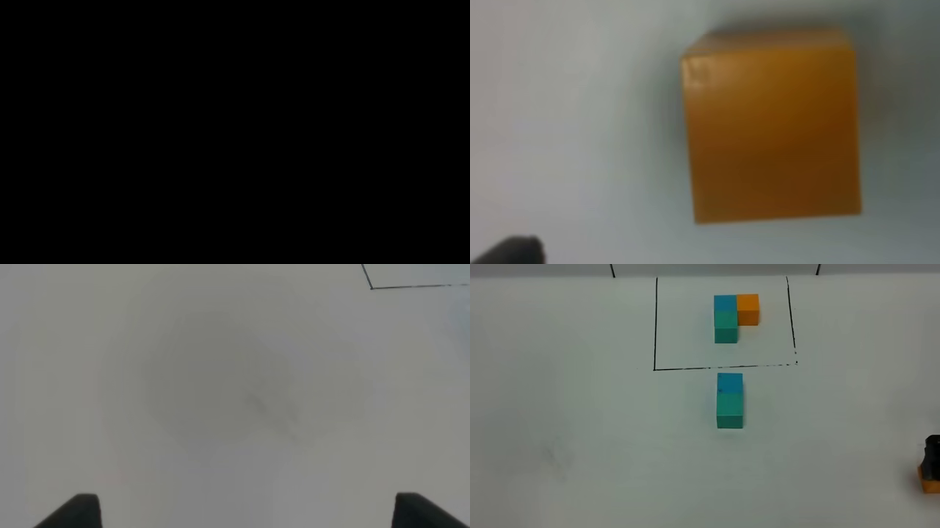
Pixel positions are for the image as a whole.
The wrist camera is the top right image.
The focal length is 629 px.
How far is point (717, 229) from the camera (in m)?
0.180
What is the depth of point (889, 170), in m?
0.179
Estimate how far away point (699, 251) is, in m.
0.181
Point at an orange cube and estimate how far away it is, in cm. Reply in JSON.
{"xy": [773, 125], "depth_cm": 14.2}
